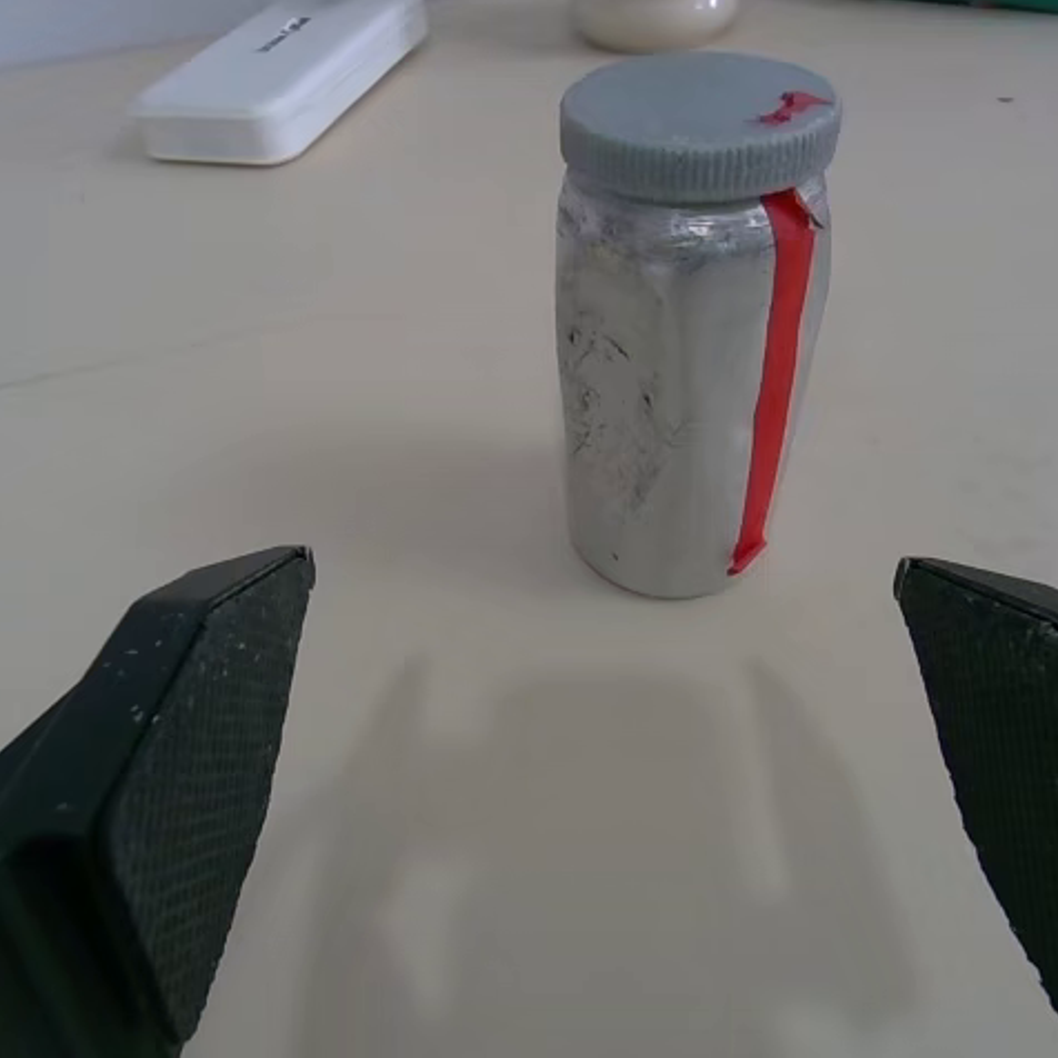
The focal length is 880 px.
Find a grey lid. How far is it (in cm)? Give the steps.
Location: (703, 125)
Endpoints: (561, 128), (839, 128)
Size in pixels = 839 - 561 = 278 px
True size ≈ 4.6 cm
Distance = focal length · true size / size in pixels = 880 · 4.6 / 278 = 14.6 cm
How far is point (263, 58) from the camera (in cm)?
45.8
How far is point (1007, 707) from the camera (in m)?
0.08
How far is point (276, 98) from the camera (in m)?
0.42
